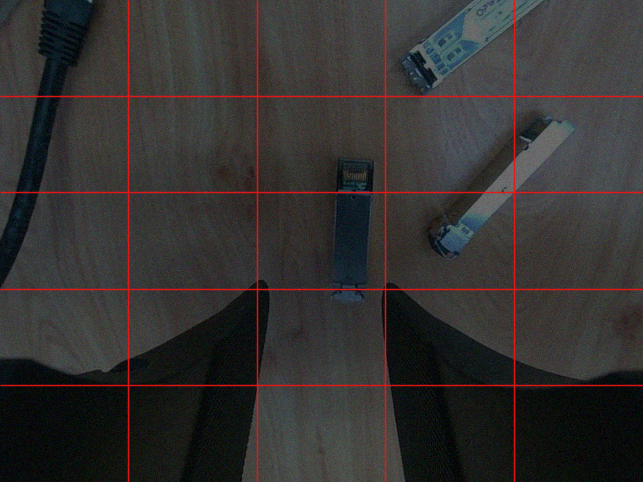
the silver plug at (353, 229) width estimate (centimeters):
1.3
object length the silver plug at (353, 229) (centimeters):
5.6
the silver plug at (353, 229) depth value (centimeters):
14.6
